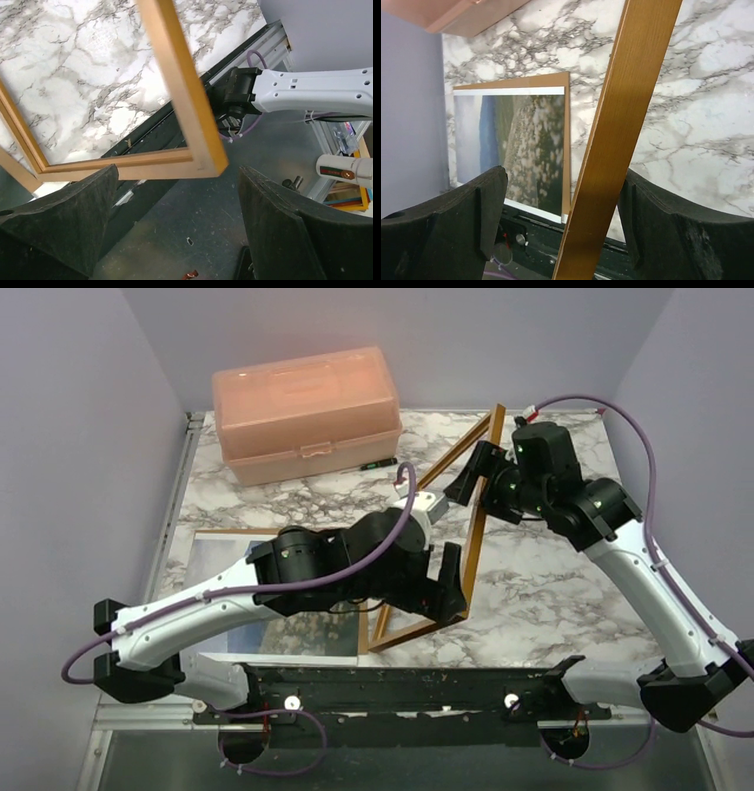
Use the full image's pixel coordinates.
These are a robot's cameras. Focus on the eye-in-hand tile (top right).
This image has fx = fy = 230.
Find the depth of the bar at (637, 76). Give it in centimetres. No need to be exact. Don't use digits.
ten centimetres
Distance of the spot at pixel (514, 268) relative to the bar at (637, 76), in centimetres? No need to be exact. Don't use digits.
sixty-six centimetres
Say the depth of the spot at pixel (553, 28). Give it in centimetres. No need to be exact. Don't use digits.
forty-seven centimetres
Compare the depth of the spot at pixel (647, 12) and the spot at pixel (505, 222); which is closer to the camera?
the spot at pixel (647, 12)
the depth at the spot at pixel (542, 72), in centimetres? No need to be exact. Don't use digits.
fifty centimetres
